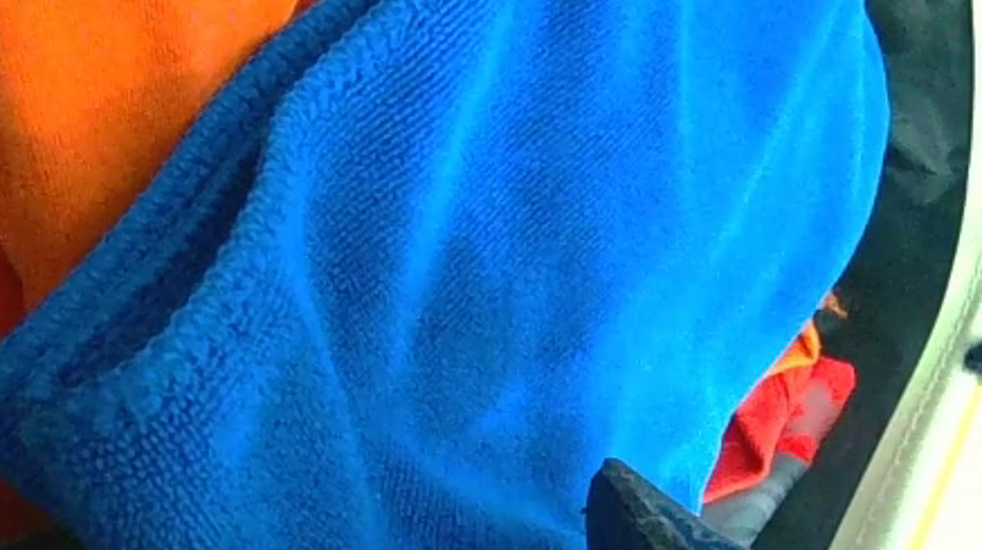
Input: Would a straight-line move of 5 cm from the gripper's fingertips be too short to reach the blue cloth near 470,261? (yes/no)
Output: no
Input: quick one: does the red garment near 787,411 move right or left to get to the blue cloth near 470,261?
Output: left
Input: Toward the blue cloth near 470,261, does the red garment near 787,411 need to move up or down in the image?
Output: up
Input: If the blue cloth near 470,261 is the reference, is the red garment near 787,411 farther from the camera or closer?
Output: farther
